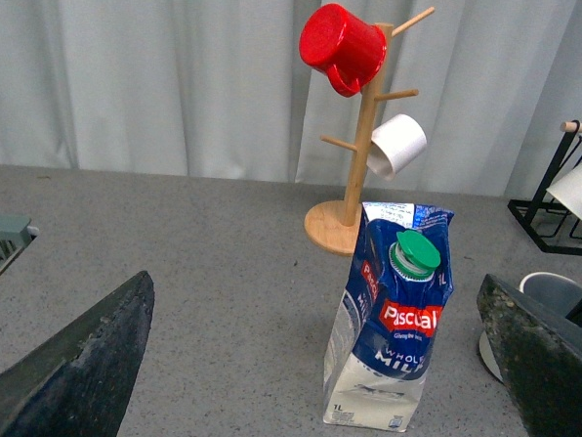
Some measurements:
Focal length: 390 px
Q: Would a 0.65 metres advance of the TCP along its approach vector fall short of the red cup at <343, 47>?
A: no
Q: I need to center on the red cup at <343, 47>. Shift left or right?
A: right
